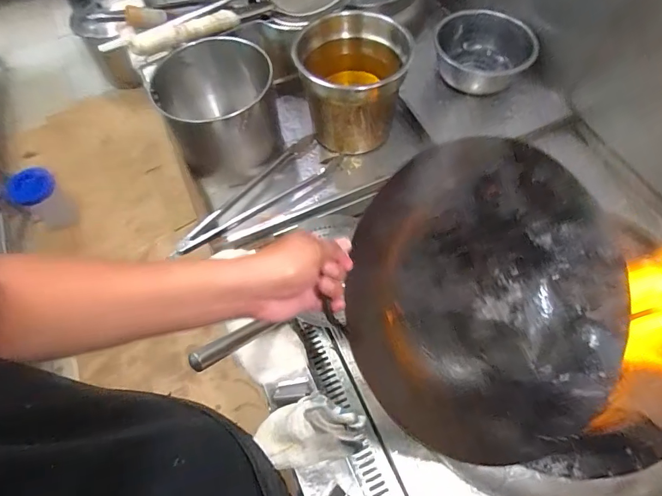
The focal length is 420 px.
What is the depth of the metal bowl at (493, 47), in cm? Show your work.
Edge pixels: (435, 52), (539, 52)
Physical size: about 25.5 cm
Size in the image = 539 - 435 = 104 px
Depth = focal length * physical size / size in the image = 420 * 25.5 / 104 = 103.0 cm
